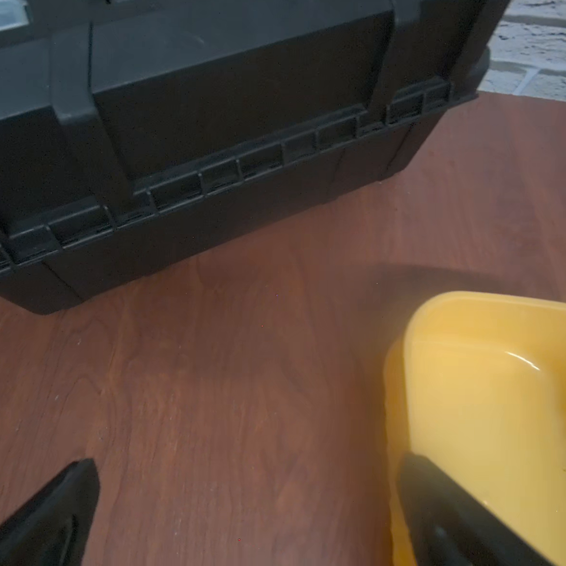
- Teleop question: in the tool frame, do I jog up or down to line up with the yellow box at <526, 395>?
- Down.
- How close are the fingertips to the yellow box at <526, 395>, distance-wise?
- 28.5 cm.
